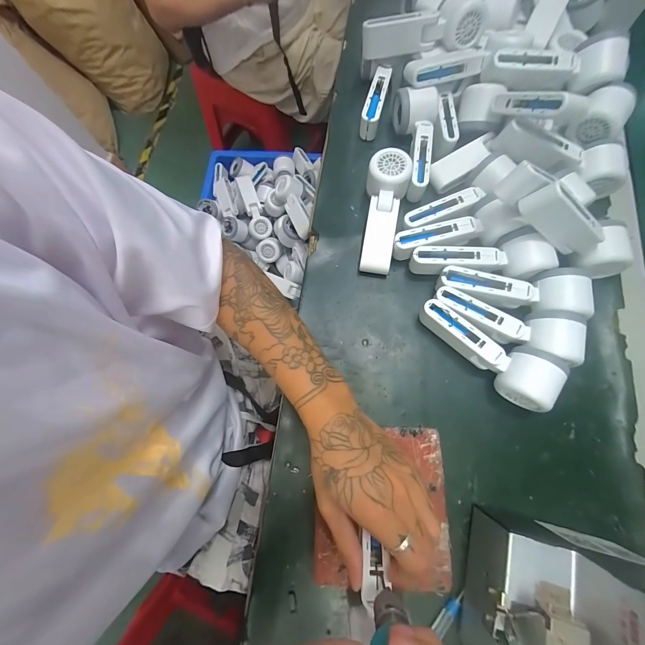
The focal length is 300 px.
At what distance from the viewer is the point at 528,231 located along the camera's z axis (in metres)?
0.36

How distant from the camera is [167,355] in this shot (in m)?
0.30

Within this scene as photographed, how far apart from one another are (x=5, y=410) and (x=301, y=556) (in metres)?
0.30

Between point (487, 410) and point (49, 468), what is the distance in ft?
1.34

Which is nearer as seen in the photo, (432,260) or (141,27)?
(432,260)

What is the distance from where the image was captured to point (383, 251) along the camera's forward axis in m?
0.40

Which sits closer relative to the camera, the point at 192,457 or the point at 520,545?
the point at 520,545

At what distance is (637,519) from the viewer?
32.0 centimetres

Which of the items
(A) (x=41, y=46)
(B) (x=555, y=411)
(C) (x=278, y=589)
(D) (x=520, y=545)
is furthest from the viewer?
(A) (x=41, y=46)

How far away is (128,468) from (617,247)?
0.56 m

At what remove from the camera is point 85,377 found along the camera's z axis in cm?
21.8

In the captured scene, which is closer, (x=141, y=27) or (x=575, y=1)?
(x=575, y=1)

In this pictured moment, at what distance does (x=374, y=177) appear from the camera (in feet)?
1.31

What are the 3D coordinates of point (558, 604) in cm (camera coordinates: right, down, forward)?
(18.7, 22.3, 24.0)

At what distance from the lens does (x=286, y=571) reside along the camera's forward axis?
328 mm

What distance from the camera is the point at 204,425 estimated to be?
1.267ft

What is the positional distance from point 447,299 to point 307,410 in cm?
21.1

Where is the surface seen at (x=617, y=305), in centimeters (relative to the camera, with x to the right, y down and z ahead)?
(36.5, -2.1, 37.5)

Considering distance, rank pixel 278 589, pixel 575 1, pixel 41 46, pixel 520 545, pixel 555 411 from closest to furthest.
pixel 520 545, pixel 278 589, pixel 555 411, pixel 575 1, pixel 41 46

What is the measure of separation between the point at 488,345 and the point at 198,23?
86.6 centimetres

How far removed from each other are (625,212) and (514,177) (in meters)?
0.23

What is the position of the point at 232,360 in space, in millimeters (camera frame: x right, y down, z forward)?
(-157, 67, 531)

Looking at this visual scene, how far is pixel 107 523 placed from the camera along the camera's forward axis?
0.785 feet
